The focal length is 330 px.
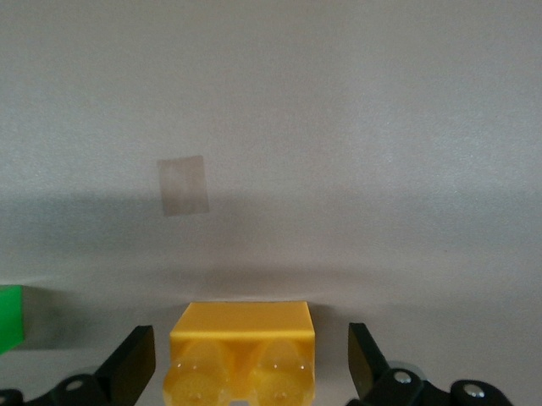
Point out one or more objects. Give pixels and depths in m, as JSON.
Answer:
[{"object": "yellow block", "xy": [244, 355], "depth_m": 0.141}]

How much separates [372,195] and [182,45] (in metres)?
0.124

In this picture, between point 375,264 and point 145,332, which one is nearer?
point 145,332

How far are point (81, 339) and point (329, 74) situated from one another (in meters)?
0.190

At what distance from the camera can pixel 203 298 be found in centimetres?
17.3

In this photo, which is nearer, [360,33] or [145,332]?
[145,332]

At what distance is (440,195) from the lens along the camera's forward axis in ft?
0.567

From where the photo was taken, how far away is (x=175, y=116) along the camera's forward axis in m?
0.167

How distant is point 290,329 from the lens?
144mm

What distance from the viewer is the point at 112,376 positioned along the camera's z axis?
114 mm

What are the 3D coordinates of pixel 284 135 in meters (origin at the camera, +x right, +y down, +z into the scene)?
(0.005, -0.036, 0.169)

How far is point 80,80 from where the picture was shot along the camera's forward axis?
165 mm

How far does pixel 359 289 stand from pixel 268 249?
5.3 cm

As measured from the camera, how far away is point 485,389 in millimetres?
94

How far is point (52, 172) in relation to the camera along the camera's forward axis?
6.59 inches

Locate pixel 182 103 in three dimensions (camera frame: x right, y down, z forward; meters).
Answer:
(-0.046, -0.053, 0.167)

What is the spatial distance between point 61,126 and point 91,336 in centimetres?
11.1
